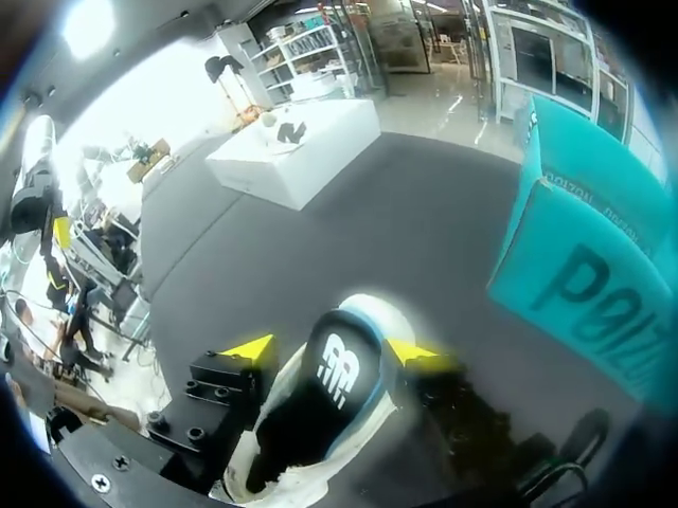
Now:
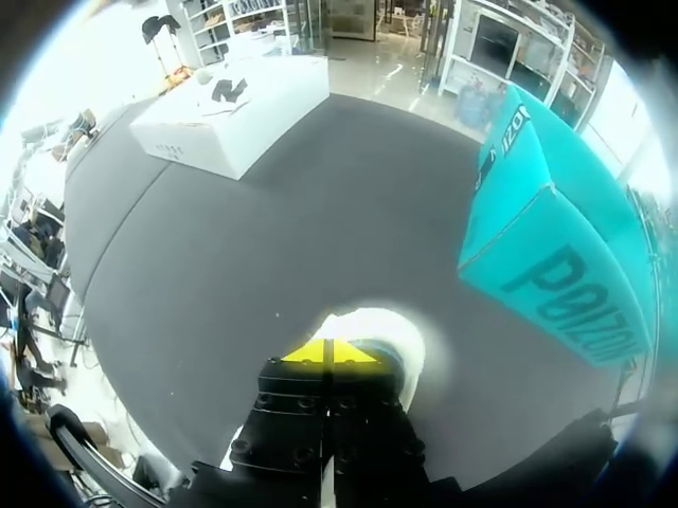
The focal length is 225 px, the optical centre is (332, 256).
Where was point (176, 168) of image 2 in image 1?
[247, 199]
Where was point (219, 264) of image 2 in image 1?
[277, 277]
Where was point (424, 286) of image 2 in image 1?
[452, 304]
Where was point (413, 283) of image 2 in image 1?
[442, 301]
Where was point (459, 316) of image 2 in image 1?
[486, 336]
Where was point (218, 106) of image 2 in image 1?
[283, 146]
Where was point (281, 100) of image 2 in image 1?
[334, 141]
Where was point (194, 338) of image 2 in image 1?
[245, 334]
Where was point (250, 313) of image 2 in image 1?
[296, 318]
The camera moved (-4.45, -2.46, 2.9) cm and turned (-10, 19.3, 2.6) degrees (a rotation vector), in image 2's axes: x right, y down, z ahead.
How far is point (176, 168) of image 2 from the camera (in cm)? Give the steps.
Same point in image 1: (247, 199)
Lens distortion: too large to triangulate
Estimated depth ~ 32.7 cm
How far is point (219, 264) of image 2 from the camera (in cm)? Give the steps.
Same point in image 1: (277, 277)
Lens distortion: too large to triangulate
Estimated depth ~ 24.3 cm
